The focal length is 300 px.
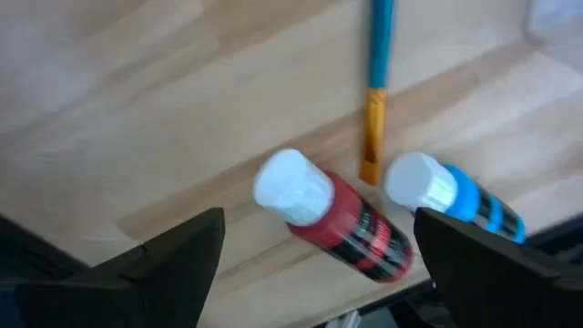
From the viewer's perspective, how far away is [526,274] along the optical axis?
0.062 metres

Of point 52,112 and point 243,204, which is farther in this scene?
point 243,204

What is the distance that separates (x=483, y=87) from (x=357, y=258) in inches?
3.94

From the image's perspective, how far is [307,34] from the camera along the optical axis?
10.5cm

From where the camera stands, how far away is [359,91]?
12.4 centimetres

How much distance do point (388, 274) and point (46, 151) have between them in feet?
0.521

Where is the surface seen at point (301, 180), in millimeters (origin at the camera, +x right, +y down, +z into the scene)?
(3, 6, 118)

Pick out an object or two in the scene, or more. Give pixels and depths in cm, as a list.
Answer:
- red paint bottle [337, 217]: 12.6 cm
- tabletop [137, 108]: 10.7 cm

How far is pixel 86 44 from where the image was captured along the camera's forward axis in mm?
91

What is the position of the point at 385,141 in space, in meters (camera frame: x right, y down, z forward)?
(0.045, -0.012, 0.145)

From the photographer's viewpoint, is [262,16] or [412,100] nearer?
[262,16]

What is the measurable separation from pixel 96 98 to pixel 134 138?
0.019m

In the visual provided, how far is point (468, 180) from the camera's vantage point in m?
0.144

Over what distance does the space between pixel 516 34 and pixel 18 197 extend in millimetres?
217

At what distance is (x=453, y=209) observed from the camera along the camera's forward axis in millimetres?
140

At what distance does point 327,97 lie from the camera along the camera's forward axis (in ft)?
0.401

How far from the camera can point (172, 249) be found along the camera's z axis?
7.2 cm

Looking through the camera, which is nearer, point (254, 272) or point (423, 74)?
point (423, 74)
